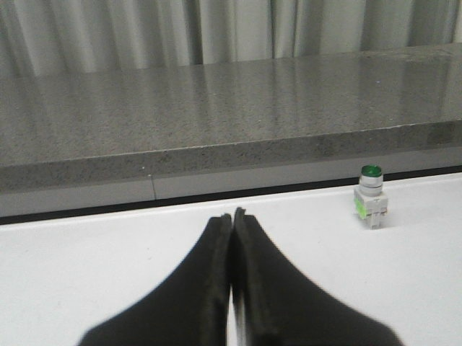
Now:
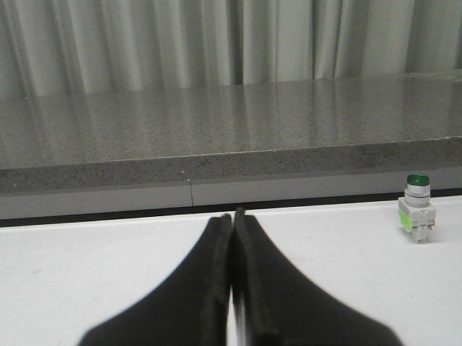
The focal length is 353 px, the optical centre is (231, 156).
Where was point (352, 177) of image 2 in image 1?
[311, 166]
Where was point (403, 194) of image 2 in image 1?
[357, 182]
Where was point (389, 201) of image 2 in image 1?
[344, 186]
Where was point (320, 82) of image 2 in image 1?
[280, 62]
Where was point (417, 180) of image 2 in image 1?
[371, 171]
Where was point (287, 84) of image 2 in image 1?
[248, 64]
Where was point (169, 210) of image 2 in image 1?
[131, 206]
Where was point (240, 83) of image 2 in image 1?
[199, 63]
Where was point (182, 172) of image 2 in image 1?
[143, 168]
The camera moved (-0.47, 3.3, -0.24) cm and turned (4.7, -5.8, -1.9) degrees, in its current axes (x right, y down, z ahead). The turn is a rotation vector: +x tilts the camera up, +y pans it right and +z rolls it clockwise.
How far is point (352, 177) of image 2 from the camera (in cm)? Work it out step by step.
Match in image 1: (311, 166)
Lens distortion: small
Corrected for the turn = (311, 166) rotated by (-4.7, 5.8, 1.9) degrees = (349, 199)
Disparity in y = 199 − 177 = 22 px
Pixels from centre = 199 − 156 = 43 px
Depth = (focal length × move down − pixels from centre × move ahead) ÷ disparity = (353 × 3.3 − 43 × (-0.24)) ÷ 22 = (1164.9 − (-10.32)) ÷ 22 = 1175.22 ÷ 22 = 53.4 cm
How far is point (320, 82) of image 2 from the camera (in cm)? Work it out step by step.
Match in image 1: (280, 62)
Lens distortion: small
Corrected for the turn = (280, 62) rotated by (-4.7, 5.8, 1.9) degrees = (318, 93)
Disparity in y = 93 − 82 = 11 px
Pixels from centre = 93 − 156 = -63 px
Depth = (focal length × move down − pixels from centre × move ahead) ÷ disparity = (353 × 3.3 − (-63) × (-0.24)) ÷ 11 = (1164.9 − 15.12) ÷ 11 = 1149.78 ÷ 11 = 104.5 cm
